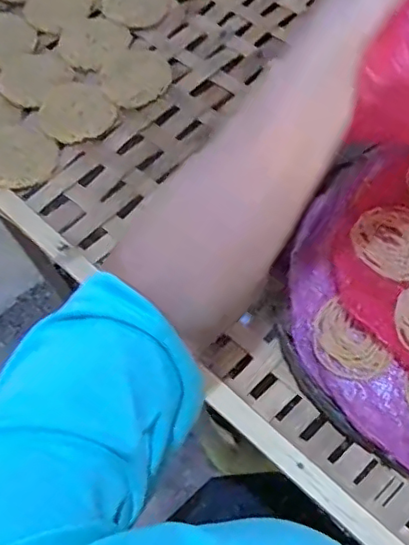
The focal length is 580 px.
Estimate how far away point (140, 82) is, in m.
0.629
